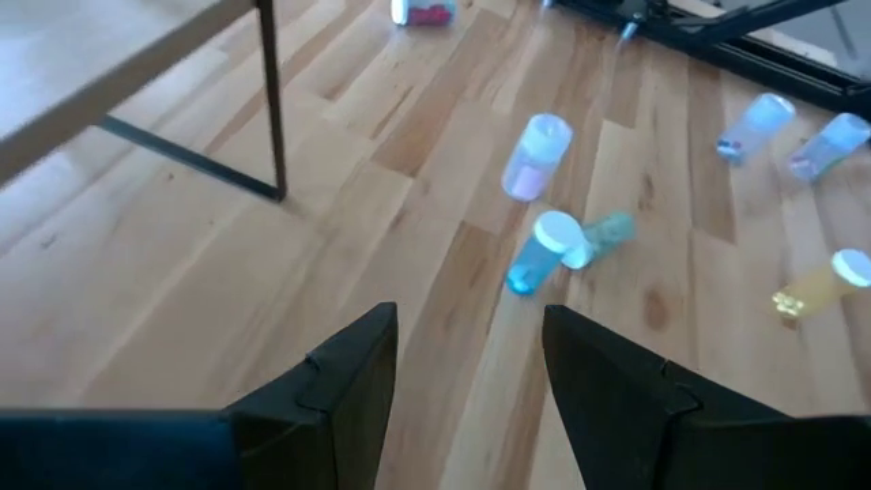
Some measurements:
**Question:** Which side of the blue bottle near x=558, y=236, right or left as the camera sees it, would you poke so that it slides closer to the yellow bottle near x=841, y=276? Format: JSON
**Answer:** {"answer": "left"}

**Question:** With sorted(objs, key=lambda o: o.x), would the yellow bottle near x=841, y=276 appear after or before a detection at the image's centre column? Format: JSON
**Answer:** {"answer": "after"}

